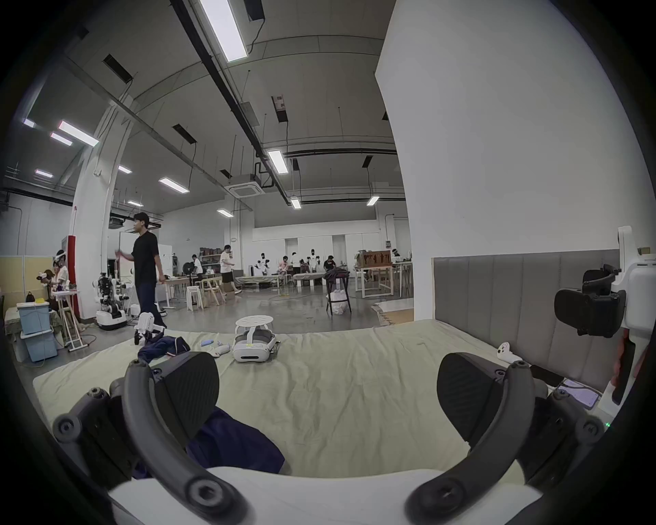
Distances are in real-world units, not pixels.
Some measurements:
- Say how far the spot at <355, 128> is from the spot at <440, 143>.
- About 571.9cm, straight-line.
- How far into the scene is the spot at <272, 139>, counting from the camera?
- I'd say 551.4cm.
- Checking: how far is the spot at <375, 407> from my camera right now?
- Depth: 41.1cm.
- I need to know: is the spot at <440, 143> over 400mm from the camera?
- Yes
